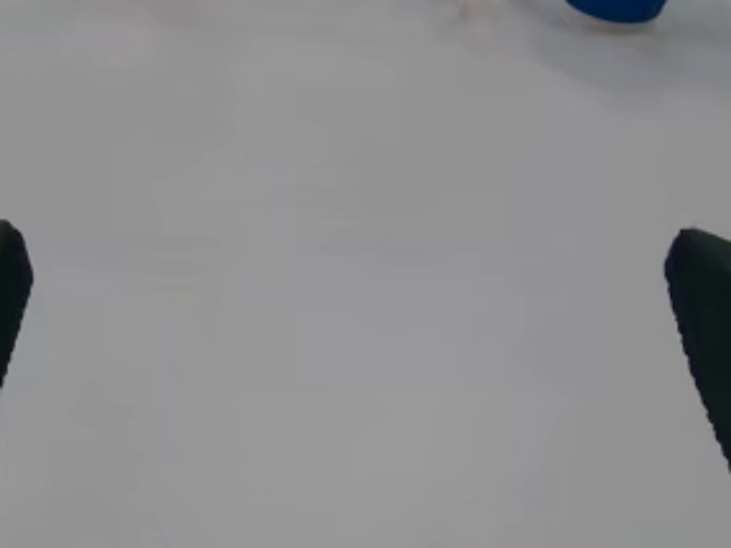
Calculate the distance from the spot at pixel column 340, row 365 to the spot at pixel column 658, row 266.
(A) 26.5 cm
(B) 48.0 cm
(C) 87.0 cm
(D) 14.6 cm
(D)
What's the range from the camera to the spot at pixel column 576, row 286?
(A) 53.7 cm
(B) 21.1 cm
(C) 33.7 cm
(D) 85.6 cm
(C)
is the spot at pixel column 347, row 373 more distant from the lens than the spot at pixel column 44, row 100
(A) No
(B) Yes
(A)
Of the spot at pixel column 21, row 541 and the spot at pixel column 658, row 266, which lies nearer to the camera?
(A) the spot at pixel column 658, row 266
(B) the spot at pixel column 21, row 541
(B)
